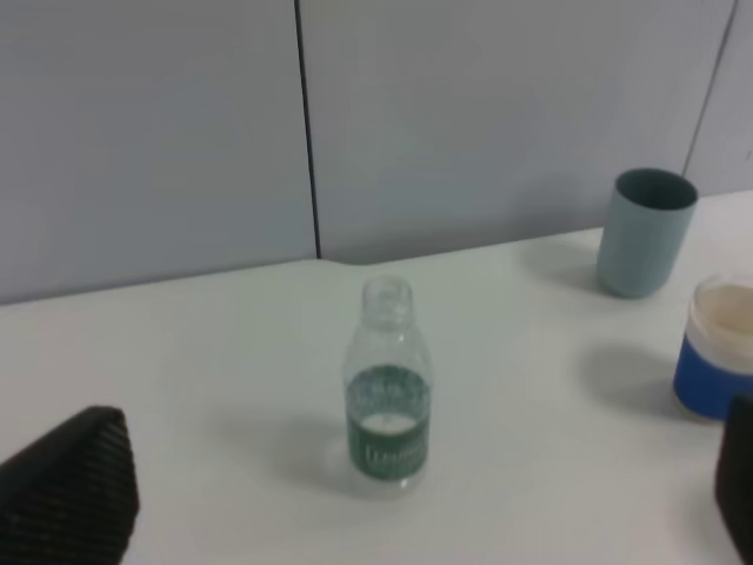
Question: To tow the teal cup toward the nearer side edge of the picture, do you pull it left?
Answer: no

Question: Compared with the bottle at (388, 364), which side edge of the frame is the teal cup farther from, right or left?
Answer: left

